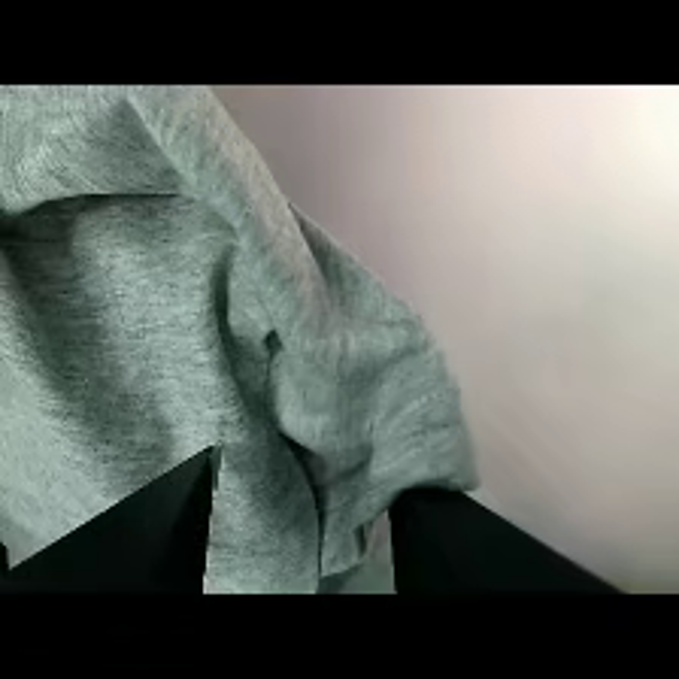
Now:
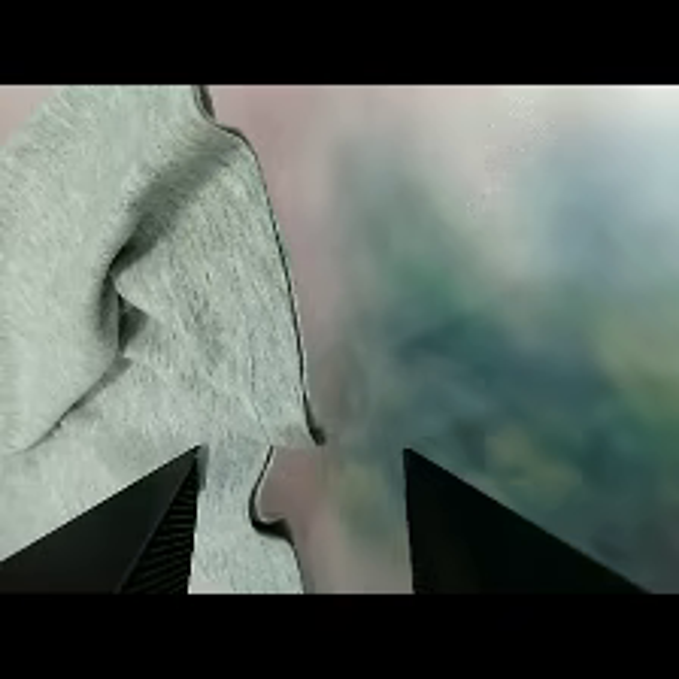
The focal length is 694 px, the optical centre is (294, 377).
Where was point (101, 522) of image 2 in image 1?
on the gripper
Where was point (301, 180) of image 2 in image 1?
out of view
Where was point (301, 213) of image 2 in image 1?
out of view
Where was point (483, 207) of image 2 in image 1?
out of view
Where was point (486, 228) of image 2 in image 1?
out of view
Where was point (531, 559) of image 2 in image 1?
on the gripper
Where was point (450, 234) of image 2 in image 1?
out of view
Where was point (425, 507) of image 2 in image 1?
on the gripper
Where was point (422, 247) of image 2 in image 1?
out of view
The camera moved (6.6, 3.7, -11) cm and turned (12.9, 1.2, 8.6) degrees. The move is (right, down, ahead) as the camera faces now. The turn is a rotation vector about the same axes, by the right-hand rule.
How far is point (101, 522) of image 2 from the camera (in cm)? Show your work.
Same point in image 1: it moves with the camera, so can't triangulate
Depth by eye ≈ 12.1 cm
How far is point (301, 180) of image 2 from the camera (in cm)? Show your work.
Same point in image 1: out of view, so can't triangulate
Depth by eye ≈ 18.8 cm
